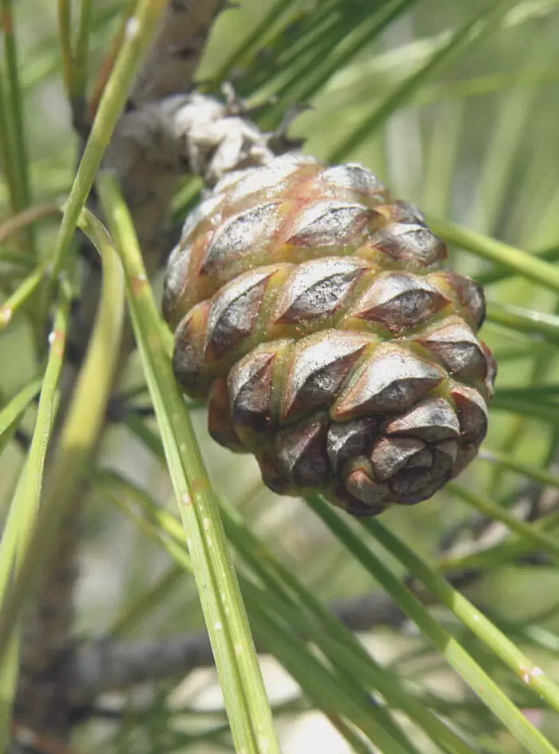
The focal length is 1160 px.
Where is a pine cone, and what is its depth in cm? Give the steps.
Pixel: (330, 334)
Opposite edges: (221, 180), (438, 487)
Size in pixels = √((438 - 221)² + (487 - 180)²) = 376 px
Real size ≈ 4.5 cm
Depth = focal length × real size / size in pixels = 1160 × 4.5 / 376 = 13.9 cm
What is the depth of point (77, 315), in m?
0.187
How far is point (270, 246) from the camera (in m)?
0.141
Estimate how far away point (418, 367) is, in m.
0.135
